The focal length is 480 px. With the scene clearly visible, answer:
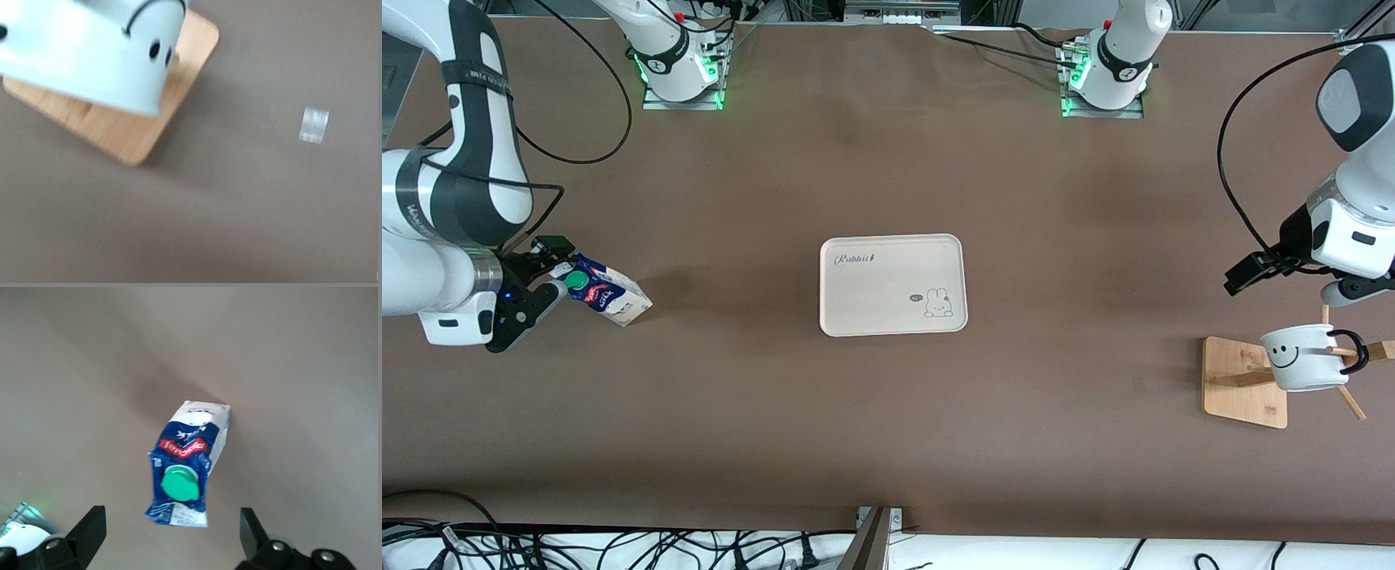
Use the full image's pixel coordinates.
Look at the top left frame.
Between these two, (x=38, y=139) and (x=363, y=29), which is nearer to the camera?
(x=363, y=29)

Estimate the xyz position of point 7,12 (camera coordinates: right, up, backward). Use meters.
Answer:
(-0.071, 0.051, -0.198)

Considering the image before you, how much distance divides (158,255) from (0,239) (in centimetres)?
15.4

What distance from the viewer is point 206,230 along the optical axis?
18.70 inches

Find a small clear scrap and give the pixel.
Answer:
[315,126]

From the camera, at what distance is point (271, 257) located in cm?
46.7

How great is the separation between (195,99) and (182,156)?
0.193ft

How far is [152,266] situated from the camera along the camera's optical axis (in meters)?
0.479

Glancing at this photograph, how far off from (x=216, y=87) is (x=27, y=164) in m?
0.200

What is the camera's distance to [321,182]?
46.4 centimetres

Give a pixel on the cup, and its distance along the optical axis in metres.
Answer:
(84, 15), 0.197 metres

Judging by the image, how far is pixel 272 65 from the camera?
18.62 inches

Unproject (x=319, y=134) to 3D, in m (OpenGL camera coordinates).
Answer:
(0.131, 0.007, -0.466)

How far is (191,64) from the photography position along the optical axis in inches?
18.67

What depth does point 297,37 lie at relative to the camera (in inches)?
18.54

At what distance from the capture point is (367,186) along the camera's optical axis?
0.458m
